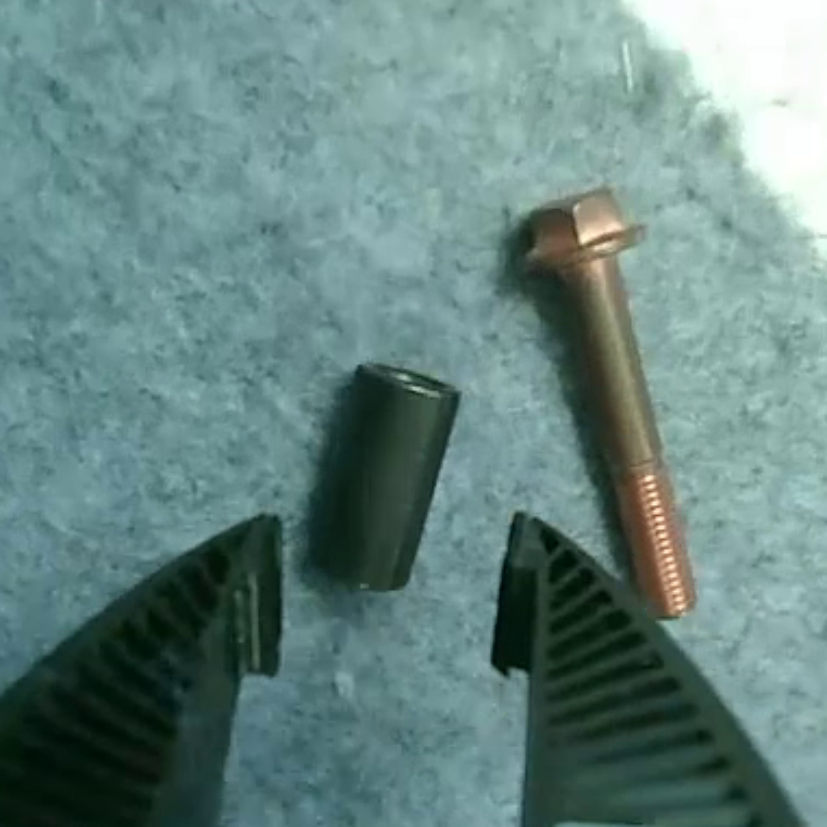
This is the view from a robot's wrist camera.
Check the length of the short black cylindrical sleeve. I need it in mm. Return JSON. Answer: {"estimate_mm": 36}
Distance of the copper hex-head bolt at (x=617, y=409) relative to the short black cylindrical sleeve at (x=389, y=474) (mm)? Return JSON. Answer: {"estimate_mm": 40}
